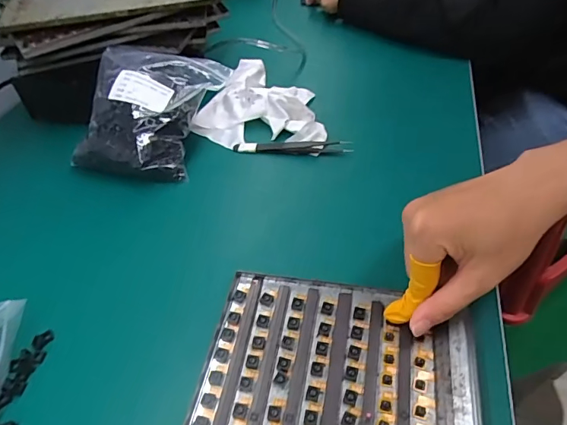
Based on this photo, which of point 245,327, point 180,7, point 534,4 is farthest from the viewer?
point 534,4

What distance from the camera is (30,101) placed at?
0.518 m

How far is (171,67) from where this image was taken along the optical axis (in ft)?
1.562

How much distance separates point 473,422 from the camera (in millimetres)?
262

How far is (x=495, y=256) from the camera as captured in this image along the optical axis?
10.52 inches

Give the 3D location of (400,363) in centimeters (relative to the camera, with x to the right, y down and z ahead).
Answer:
(8.0, 10.3, 29.2)

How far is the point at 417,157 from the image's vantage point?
654 millimetres

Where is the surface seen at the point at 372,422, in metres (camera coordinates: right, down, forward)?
(0.055, 0.131, 0.267)

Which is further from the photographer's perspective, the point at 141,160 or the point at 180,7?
the point at 180,7

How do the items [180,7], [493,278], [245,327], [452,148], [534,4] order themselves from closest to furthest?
1. [493,278]
2. [245,327]
3. [180,7]
4. [534,4]
5. [452,148]

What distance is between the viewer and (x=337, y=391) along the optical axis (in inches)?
11.17

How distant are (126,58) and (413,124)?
1.297 feet

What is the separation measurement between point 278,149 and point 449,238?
0.236 metres

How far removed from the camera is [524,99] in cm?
71.4

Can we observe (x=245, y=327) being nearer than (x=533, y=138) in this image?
Yes

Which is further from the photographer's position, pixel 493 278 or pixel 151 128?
pixel 151 128

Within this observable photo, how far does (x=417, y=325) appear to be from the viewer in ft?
0.936

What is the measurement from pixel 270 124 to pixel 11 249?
0.327 meters

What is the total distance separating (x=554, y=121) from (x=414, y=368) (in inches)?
23.61

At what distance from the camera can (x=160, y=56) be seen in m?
0.482

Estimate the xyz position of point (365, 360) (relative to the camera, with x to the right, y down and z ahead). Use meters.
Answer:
(0.057, 0.102, 0.295)

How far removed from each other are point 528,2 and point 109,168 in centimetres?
55.3

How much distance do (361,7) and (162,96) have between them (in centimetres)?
32.0
